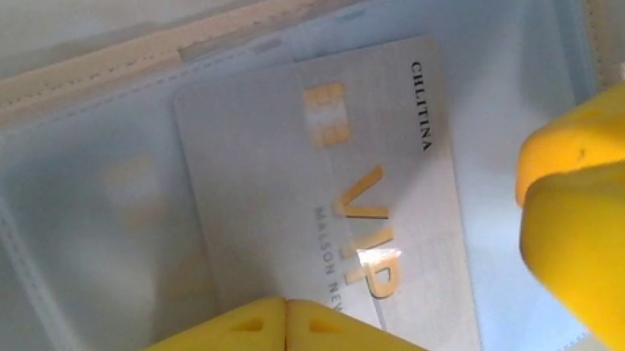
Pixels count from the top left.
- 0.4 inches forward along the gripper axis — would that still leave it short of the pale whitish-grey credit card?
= Yes
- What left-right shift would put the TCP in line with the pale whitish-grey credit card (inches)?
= right: 0.3
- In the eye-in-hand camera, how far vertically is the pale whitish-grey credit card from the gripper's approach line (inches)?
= up: 0.8
